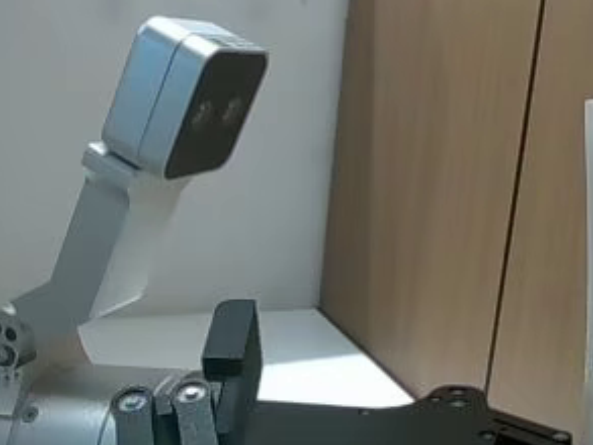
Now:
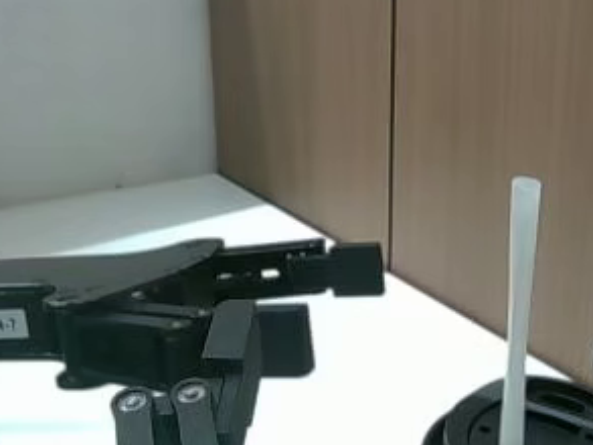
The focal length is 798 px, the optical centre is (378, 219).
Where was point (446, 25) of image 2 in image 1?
[566, 215]
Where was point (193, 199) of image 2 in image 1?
[291, 333]
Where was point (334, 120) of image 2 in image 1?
[440, 284]
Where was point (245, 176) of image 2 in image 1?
[343, 318]
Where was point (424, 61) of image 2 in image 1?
[539, 246]
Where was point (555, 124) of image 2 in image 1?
out of view
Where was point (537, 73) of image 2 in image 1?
out of view
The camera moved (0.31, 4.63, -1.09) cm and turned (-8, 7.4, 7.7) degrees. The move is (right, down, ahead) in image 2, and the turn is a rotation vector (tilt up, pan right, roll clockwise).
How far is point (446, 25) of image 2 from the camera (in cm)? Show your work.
Match in image 1: (566, 215)
Lens distortion: small
With the camera's turn undone = (566, 215) rotated by (8, -7.4, -7.7) degrees = (452, 86)
Parallax in y = 86 - 25 = 61 px
Pixels from centre = 86 - 219 = -133 px
Depth = (focal length · move down - pixels from centre · move ahead) / parallax = (798 · 4.63 - (-133) · (-1.09)) / 61 = (3694.74 - 144.97) / 61 = 3549.77 / 61 = 58.2 cm
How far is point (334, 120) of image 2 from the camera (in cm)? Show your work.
Match in image 1: (440, 284)
Lens distortion: small
With the camera's turn undone = (440, 284) rotated by (8, -7.4, -7.7) degrees = (338, 171)
Parallax in y = 171 - 120 = 51 px
Pixels from centre = 171 - 219 = -48 px
Depth = (focal length · move down - pixels from centre · move ahead) / parallax = (798 · 4.63 - (-48) · (-1.09)) / 51 = (3694.74 - 52.32) / 51 = 3642.42 / 51 = 71.4 cm
